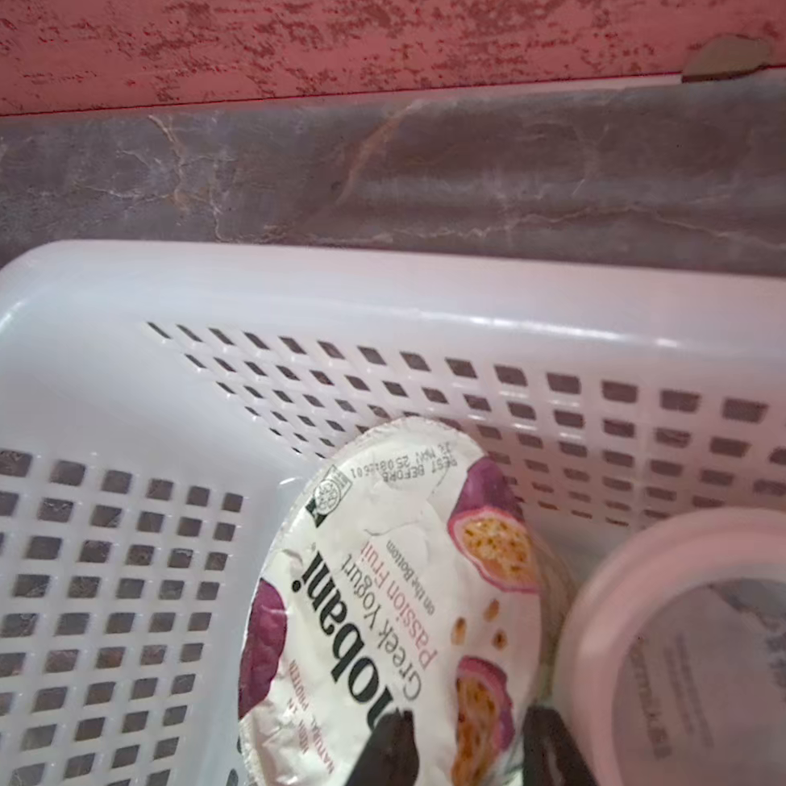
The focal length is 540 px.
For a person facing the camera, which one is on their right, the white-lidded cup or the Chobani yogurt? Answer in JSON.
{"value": "the Chobani yogurt"}
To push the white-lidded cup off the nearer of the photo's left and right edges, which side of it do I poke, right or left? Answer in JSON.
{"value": "left"}
